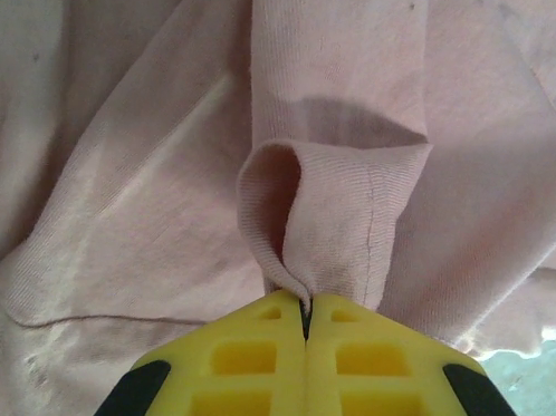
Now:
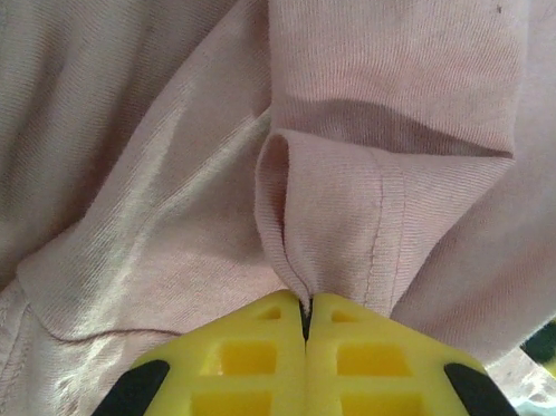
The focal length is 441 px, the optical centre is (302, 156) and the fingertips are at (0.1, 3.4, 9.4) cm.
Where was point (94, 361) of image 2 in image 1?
[57, 343]
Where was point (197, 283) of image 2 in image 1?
[138, 276]
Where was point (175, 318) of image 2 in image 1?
[124, 304]
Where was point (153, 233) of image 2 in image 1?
[94, 239]
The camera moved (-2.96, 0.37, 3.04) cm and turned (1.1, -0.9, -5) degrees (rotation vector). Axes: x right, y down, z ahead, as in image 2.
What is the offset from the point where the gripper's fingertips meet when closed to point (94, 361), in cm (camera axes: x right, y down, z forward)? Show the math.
In image 1: (57, 343)
Lens distortion: small
Without the rotation = (57, 343) rotated by (-1.1, 0.9, 5) degrees = (48, 330)
Disparity in x = 48 - 94 = -46 px
Pixels from centre = 48 - 302 = -254 px
Depth = (focal length * move right - pixels from centre * move ahead) / disparity = (441 * (-2.96) - (-254) * 3.04) / (-46) = (-1305.36 - (-772.16)) / (-46) = -533.2 / (-46) = 11.6 cm
Right of the camera = (x - centre x) * depth / focal length = (94 - 302) * 11.6 / 441 = -5.5 cm
Down from the camera = (y - centre y) * depth / focal length = (361 - 156) * 11.6 / 441 = 5.4 cm
Offset = (right, down, depth) - fingertips = (-5.5, 5.4, 11.6) - (0.1, 3.4, 9.4) = (-5.6, 2.0, 2.2) cm
Would closing now pinch that exact spot? no
